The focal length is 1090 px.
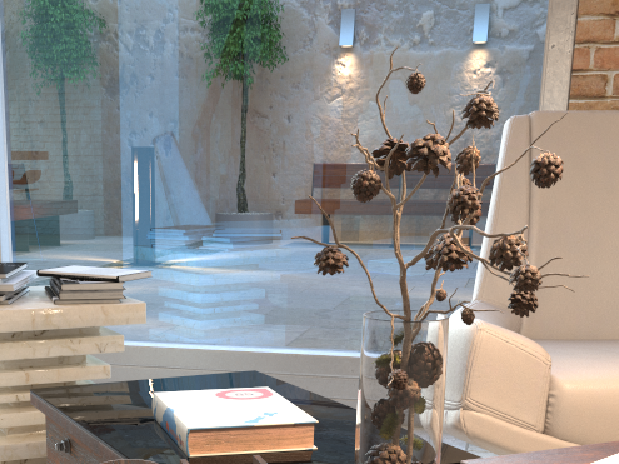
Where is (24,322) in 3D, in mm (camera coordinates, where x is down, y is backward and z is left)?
(217, -2769, 725)

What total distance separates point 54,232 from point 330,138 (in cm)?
104

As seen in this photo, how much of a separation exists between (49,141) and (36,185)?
158 mm

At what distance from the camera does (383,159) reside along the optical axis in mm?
1394

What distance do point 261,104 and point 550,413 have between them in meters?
1.76

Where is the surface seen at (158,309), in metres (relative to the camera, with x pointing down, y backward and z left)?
(0.27, -3.93, 0.54)

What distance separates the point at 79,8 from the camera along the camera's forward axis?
3915 millimetres

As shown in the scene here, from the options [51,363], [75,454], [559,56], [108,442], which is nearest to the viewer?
[108,442]

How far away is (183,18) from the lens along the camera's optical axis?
152 inches

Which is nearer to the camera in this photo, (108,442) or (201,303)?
(108,442)

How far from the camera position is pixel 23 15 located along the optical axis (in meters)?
3.96

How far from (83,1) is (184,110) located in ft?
1.63

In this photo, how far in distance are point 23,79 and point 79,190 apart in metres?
0.42

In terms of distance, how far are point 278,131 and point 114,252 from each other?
71cm

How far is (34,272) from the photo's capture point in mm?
3145

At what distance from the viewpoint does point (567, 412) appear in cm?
238

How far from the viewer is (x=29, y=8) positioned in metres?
3.95

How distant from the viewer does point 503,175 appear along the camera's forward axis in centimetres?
315

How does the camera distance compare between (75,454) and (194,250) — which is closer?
(75,454)

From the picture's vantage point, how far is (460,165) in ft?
4.98

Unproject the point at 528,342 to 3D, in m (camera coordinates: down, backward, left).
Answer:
(0.24, -2.40, -0.47)

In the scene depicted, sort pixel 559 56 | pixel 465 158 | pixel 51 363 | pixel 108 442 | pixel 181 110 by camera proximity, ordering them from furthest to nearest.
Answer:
pixel 181 110 > pixel 559 56 > pixel 51 363 > pixel 108 442 > pixel 465 158
